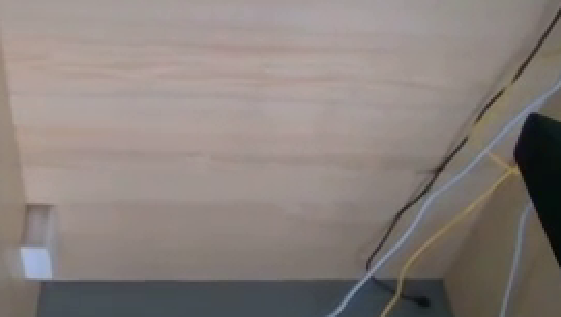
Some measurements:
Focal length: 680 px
**Question:** Compare the depth of the surface at (214, 272) and the surface at (491, 102); which is closer to the camera?
a. the surface at (491, 102) b. the surface at (214, 272)
**Answer:** a

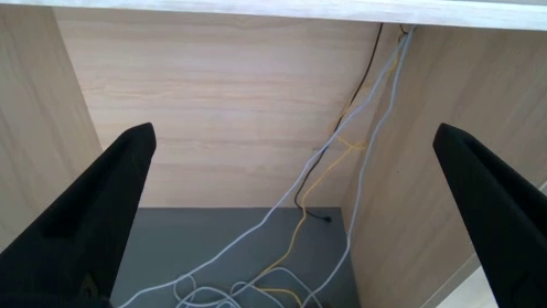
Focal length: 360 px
**Question:** Compare the depth of the surface at (332, 150) and the surface at (62, 134); which is closer to the camera?
a. the surface at (332, 150) b. the surface at (62, 134)
**Answer:** b

